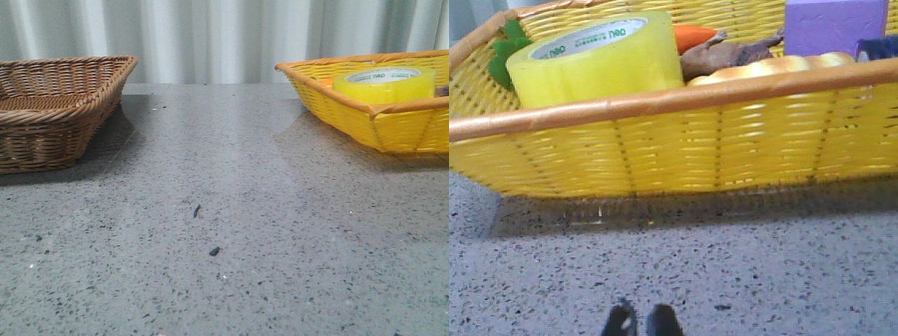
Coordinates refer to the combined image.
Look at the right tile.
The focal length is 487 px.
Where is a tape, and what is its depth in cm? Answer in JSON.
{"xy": [597, 60], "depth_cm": 28.0}
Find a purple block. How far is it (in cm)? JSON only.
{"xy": [836, 13], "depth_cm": 32.2}
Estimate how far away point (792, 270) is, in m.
0.20
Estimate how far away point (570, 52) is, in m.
0.34
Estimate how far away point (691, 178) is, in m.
0.24
